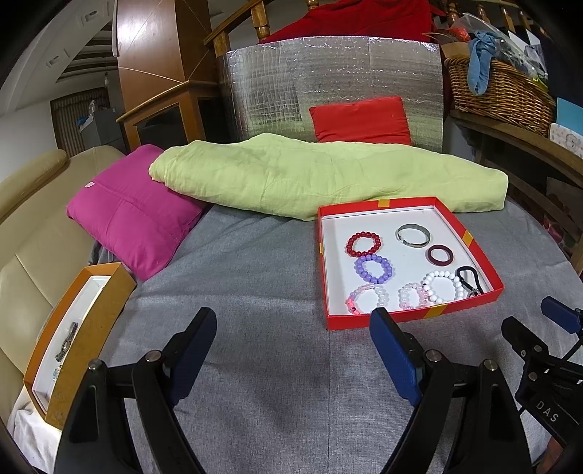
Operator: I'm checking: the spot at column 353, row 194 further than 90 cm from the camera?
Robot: No
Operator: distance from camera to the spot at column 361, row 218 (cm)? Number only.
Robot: 43.1
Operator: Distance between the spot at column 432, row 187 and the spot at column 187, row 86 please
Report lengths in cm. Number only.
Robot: 90.2
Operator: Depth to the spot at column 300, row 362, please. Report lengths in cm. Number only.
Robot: 22.9
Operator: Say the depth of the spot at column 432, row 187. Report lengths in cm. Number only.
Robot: 41.1
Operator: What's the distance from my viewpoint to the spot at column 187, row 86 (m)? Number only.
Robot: 0.624
